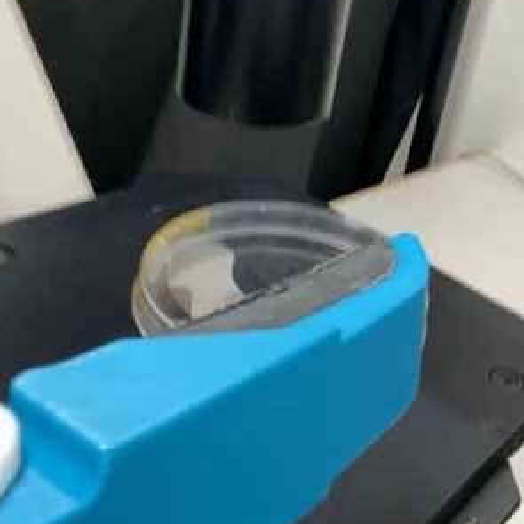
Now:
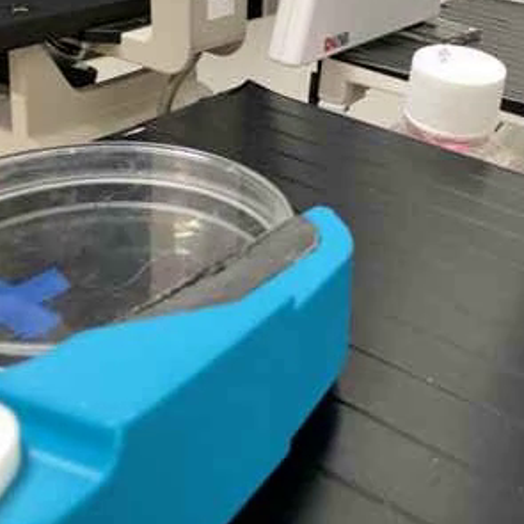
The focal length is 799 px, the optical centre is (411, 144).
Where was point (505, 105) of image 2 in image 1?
out of view
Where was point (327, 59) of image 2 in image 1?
out of view
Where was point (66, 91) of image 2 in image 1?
out of view
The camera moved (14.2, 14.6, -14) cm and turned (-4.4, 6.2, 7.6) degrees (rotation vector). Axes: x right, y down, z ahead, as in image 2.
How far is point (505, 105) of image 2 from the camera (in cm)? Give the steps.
In image 1: out of view, so can't triangulate
Depth by eye ~ 37.7 cm
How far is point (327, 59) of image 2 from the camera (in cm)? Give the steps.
In image 1: out of view, so can't triangulate
Depth by eye ~ 40.4 cm
